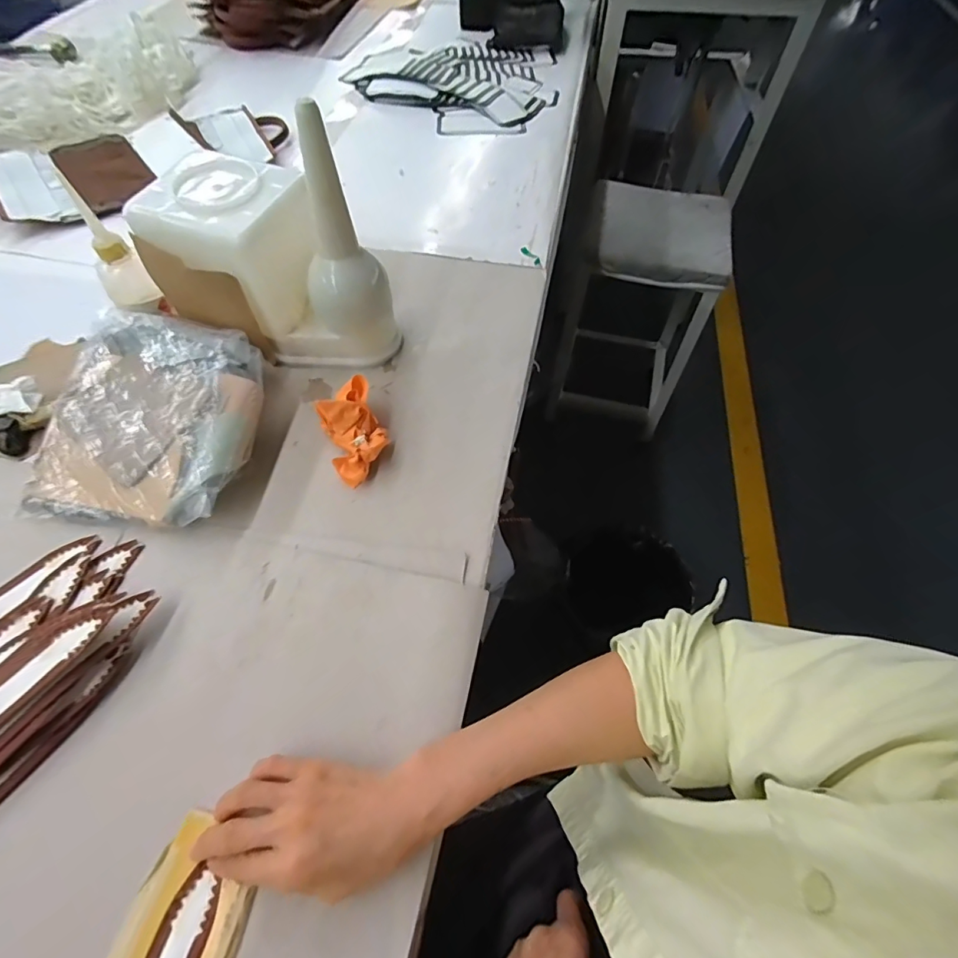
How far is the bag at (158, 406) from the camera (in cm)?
48.6
